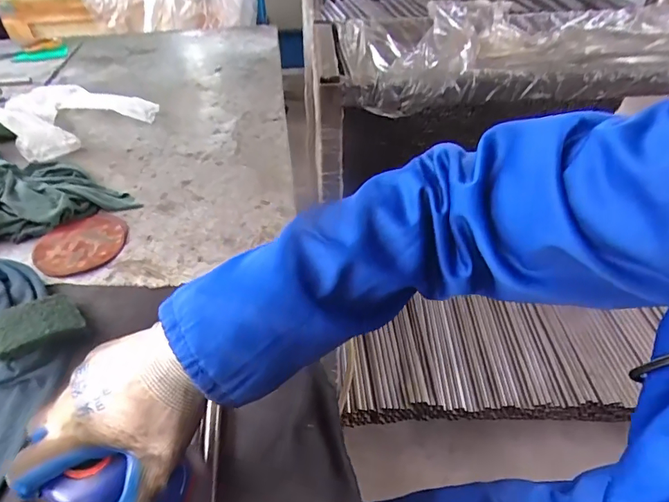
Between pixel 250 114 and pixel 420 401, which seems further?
pixel 420 401

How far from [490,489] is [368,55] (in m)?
0.54

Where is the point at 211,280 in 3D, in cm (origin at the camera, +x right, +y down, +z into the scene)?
(-8.5, 2.1, 30.8)

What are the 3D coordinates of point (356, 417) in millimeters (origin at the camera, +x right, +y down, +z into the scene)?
(49, 377, 1012)

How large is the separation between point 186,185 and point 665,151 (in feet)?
2.01

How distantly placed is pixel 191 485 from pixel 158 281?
0.895ft

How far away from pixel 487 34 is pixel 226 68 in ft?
2.13

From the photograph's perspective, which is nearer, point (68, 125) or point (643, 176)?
point (643, 176)

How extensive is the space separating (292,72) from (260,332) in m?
2.16

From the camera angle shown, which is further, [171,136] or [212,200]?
[171,136]

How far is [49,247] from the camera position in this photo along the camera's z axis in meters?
0.59

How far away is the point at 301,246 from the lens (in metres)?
0.32

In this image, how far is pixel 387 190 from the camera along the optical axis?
0.34m

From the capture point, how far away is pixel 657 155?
25.0 centimetres

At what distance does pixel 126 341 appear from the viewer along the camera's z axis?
0.31 m

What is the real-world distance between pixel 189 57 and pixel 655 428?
136.5 centimetres

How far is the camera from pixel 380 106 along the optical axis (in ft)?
1.84

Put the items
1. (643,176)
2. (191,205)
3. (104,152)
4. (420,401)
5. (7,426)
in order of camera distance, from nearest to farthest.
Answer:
(643,176)
(7,426)
(191,205)
(104,152)
(420,401)

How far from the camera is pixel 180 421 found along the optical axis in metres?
0.29

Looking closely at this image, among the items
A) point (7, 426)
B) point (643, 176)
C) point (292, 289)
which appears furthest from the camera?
point (7, 426)

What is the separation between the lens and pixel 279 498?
36.2cm

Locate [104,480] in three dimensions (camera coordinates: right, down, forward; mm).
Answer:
(-150, 149, 282)

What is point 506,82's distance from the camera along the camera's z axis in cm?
56.9
